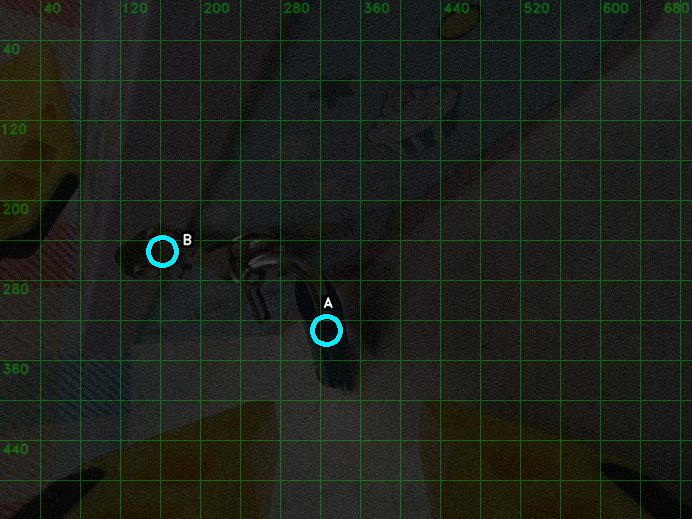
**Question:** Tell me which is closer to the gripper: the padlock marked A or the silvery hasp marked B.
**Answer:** the padlock

